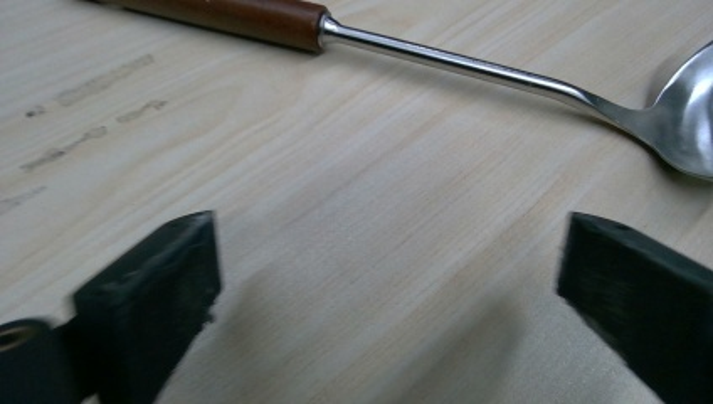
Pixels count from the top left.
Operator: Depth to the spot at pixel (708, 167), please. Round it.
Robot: 13 centimeters.
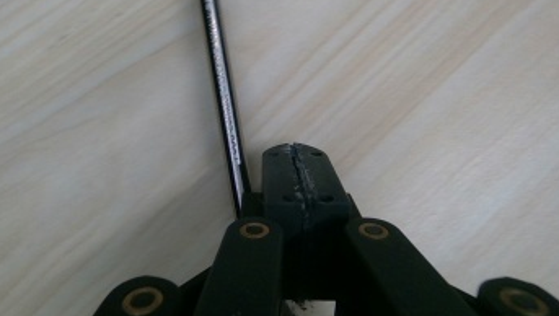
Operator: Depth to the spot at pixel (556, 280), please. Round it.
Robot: 12 centimeters.
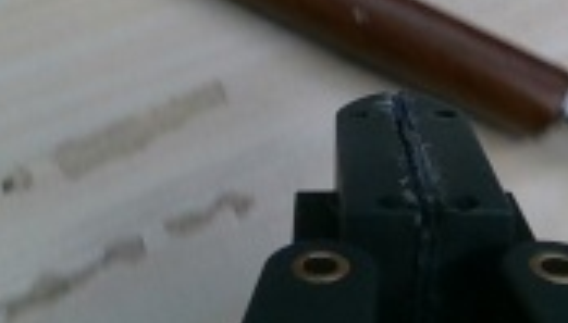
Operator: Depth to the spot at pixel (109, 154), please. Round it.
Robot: 15 centimeters.
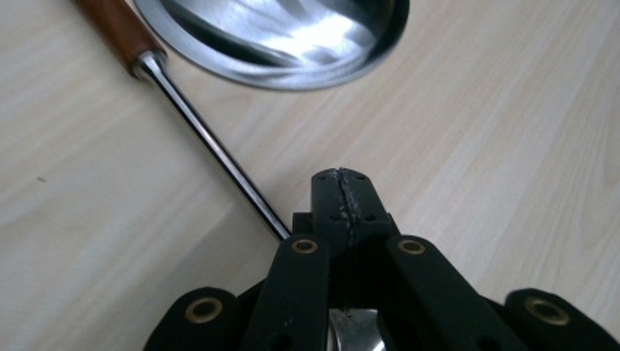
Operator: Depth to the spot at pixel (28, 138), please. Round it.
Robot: 12 centimeters.
